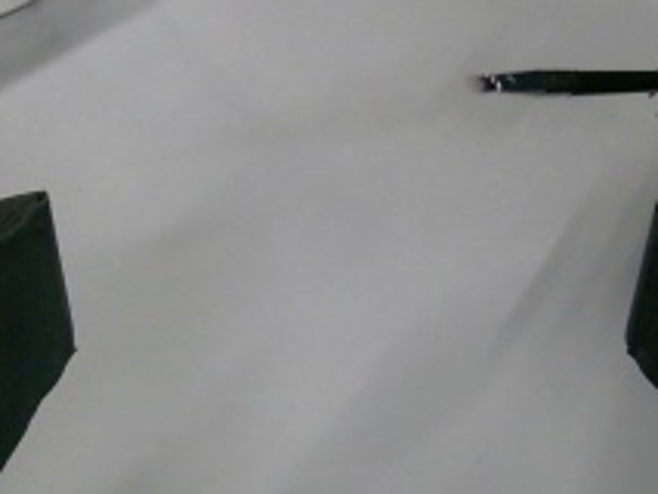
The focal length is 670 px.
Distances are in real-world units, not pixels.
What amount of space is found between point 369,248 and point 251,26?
0.351 feet

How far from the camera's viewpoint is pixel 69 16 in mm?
245

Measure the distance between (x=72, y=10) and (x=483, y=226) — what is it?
0.571ft

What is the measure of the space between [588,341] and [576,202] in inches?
2.65

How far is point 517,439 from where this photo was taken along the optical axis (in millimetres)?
224

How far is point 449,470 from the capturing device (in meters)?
0.21

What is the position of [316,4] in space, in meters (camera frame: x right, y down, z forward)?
(-0.006, -0.105, 0.298)

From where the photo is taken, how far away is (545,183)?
294 millimetres

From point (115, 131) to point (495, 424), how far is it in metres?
0.16

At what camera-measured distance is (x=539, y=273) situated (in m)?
0.27

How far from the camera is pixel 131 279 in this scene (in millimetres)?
202

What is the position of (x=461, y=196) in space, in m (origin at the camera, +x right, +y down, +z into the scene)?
(0.053, -0.020, 0.271)

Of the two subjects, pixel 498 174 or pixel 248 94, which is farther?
pixel 498 174

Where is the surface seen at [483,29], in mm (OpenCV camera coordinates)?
(74, -104, 332)

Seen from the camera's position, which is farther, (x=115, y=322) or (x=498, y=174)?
(x=498, y=174)

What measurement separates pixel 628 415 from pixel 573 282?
0.06 m

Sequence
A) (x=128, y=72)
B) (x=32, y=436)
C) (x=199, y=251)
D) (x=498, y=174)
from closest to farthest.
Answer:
(x=32, y=436)
(x=199, y=251)
(x=128, y=72)
(x=498, y=174)

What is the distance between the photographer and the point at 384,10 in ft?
1.02

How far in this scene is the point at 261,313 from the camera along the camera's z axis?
21.3 centimetres

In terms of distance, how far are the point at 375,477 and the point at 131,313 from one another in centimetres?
8.8

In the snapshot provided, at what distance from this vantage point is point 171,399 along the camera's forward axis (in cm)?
18.8

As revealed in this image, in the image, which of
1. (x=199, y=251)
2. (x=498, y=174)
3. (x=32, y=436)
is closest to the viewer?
(x=32, y=436)
